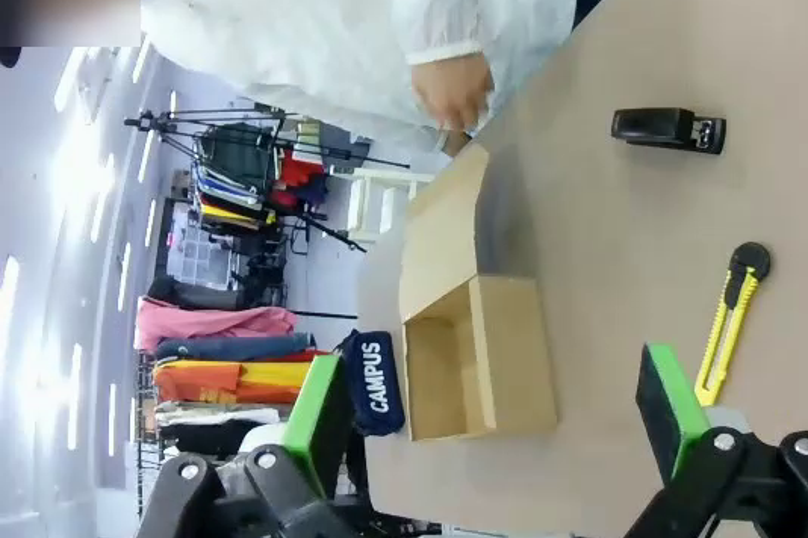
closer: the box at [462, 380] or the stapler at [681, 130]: stapler
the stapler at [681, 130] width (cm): 3
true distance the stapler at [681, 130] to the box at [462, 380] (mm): 522
